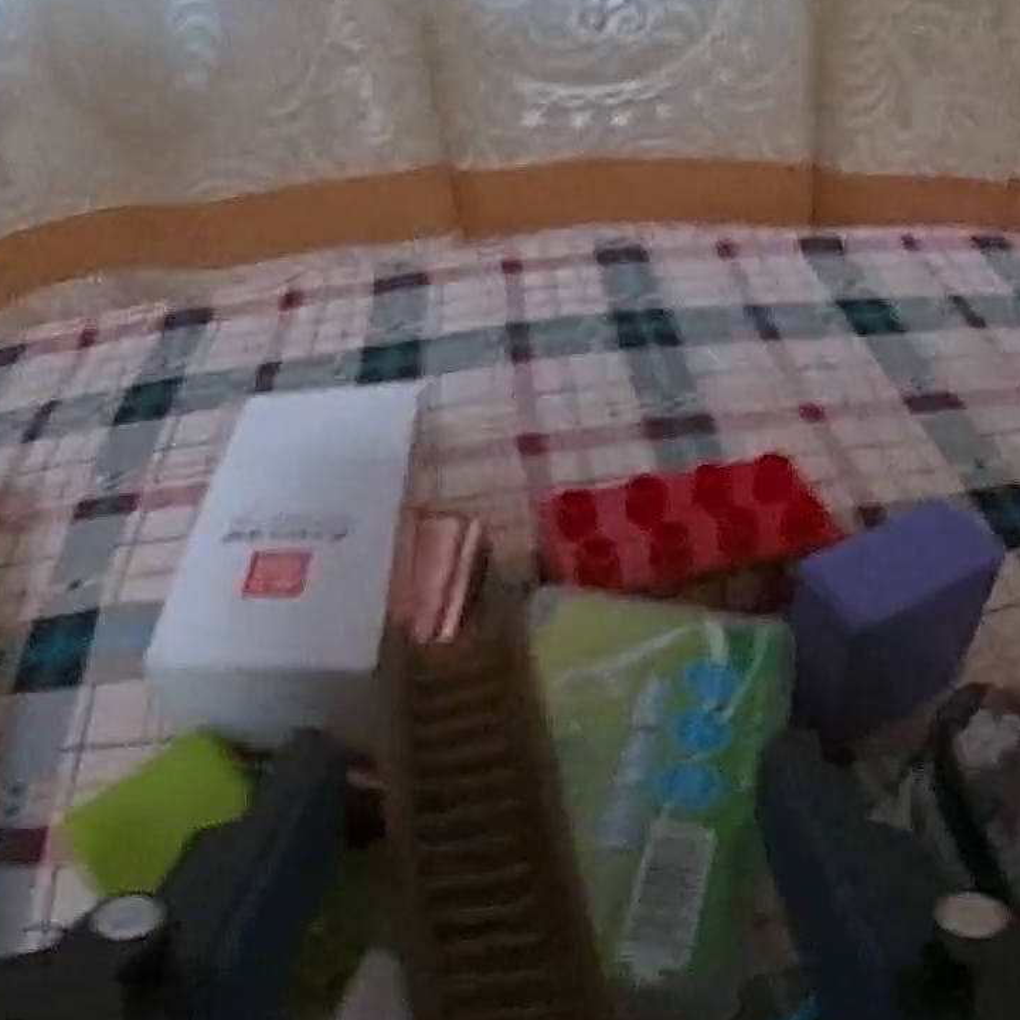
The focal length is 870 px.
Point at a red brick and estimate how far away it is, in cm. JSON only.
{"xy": [687, 517], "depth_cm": 18.9}
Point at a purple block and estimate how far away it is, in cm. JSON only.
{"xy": [893, 602], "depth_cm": 14.3}
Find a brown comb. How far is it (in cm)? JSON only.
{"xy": [510, 921], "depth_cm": 10.2}
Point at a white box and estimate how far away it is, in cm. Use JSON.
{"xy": [298, 553], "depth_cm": 14.9}
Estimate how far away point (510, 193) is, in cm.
32.8
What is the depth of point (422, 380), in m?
0.268
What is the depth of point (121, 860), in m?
0.117
